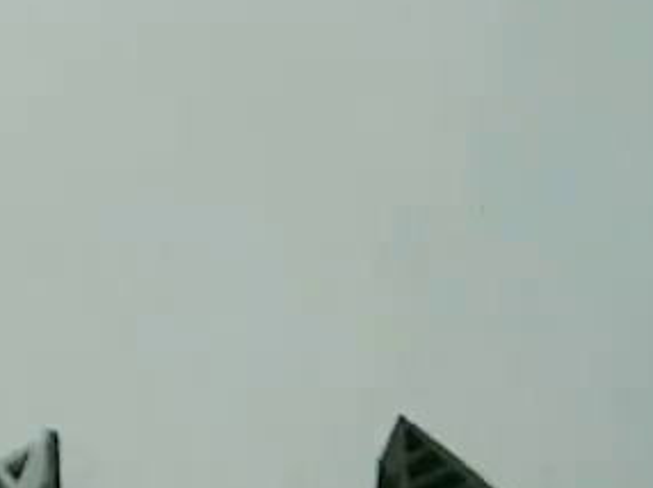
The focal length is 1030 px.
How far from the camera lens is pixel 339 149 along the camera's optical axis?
0.456m

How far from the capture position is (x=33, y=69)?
45.5 cm

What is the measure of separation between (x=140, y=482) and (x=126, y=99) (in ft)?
0.611

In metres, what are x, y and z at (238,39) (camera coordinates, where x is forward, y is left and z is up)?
(0.449, 0.038, 0.089)

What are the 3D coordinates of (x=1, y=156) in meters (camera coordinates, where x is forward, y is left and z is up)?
(0.464, 0.150, 0.041)

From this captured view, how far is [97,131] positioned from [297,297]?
11.9 cm

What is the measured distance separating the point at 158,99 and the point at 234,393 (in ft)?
0.464

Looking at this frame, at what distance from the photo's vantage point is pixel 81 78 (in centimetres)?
45.5

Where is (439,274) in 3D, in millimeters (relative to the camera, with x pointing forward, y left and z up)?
(465, -49, -14)

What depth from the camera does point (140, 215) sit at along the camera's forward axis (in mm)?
467

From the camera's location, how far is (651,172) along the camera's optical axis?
45.2 cm

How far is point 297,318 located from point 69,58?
0.157m

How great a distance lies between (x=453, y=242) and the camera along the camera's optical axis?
0.462m

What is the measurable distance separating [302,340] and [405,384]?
0.050 meters

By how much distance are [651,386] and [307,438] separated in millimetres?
151

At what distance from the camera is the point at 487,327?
46.9 centimetres

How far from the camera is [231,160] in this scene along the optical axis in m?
0.460

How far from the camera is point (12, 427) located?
1.616ft
